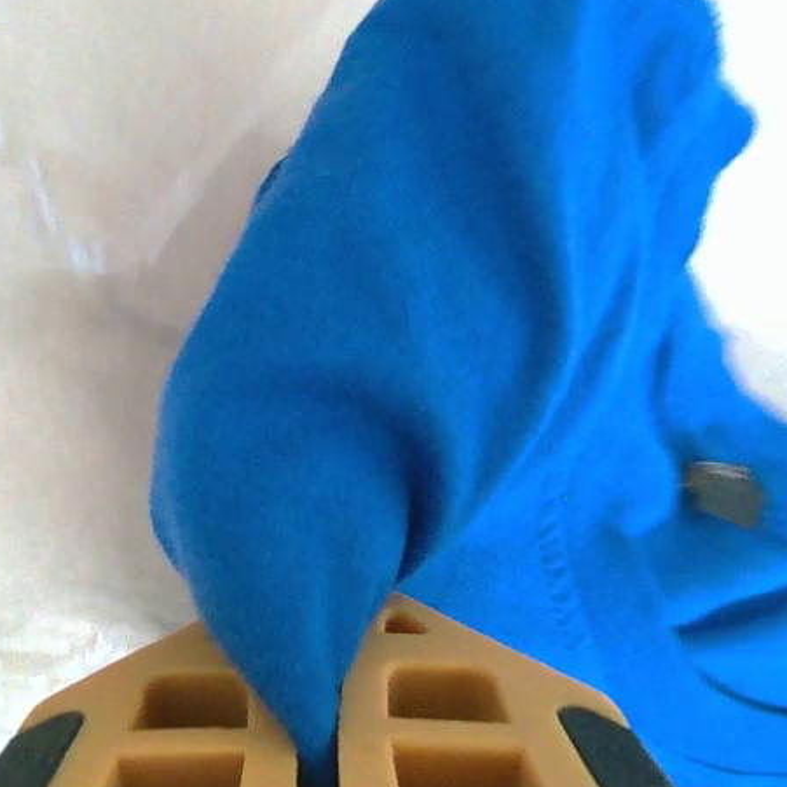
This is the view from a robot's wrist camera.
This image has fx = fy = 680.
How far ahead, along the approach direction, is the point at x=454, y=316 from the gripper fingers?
Approximately 0.012 m
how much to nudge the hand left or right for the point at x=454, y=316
0.018 m right
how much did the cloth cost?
can't tell from the photo
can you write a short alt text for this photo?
a gripper with orange jaws pinches a piece of bright blue fabric over a pale surface.
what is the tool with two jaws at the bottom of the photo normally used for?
gripping and picking things up
